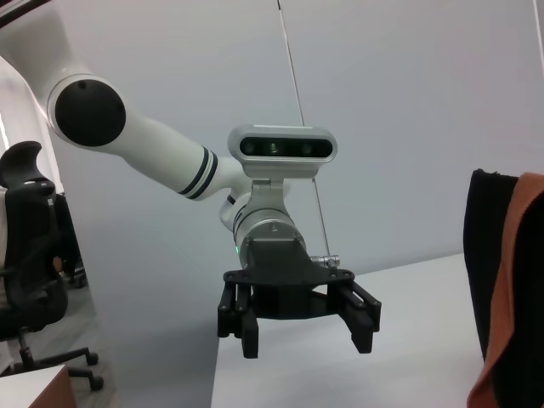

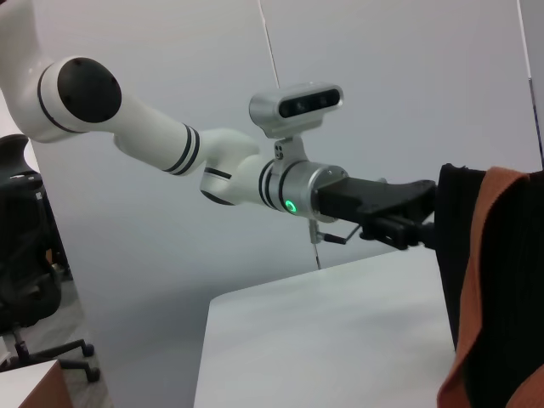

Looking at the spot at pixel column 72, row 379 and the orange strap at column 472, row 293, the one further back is the spot at pixel column 72, row 379.
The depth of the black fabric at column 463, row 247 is 331 mm.
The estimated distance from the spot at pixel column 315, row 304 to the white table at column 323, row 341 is 123 mm.
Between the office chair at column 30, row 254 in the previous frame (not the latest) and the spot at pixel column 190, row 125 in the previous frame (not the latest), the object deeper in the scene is the office chair at column 30, row 254 in the previous frame (not the latest).
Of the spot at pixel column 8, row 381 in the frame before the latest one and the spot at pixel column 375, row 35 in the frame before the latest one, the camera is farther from the spot at pixel column 8, row 381 in the frame before the latest one.
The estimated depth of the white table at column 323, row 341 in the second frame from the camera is 591 mm.
